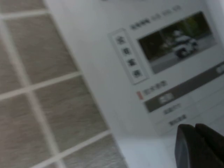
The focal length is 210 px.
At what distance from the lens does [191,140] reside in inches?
3.61

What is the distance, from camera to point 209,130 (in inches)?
3.93

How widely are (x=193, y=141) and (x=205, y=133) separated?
0.011 m

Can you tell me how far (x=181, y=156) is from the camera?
0.339 ft

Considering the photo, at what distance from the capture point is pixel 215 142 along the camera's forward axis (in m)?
0.090

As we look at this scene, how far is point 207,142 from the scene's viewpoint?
0.091 m

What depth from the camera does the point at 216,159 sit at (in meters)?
0.078

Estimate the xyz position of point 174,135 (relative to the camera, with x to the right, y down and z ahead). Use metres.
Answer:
(0.050, 0.039, 0.167)

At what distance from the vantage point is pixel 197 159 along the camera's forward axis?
0.254ft

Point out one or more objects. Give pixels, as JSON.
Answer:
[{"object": "printed page", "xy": [153, 70]}]

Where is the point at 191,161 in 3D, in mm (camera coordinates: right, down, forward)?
(29, 27, 77)

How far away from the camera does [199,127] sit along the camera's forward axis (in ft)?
0.351
